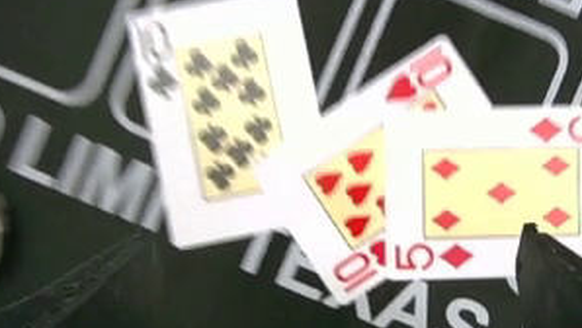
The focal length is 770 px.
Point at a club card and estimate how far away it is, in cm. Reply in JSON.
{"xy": [221, 65], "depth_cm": 28.3}
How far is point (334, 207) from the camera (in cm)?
28.4
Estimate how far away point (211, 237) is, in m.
0.283
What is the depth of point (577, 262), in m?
0.126
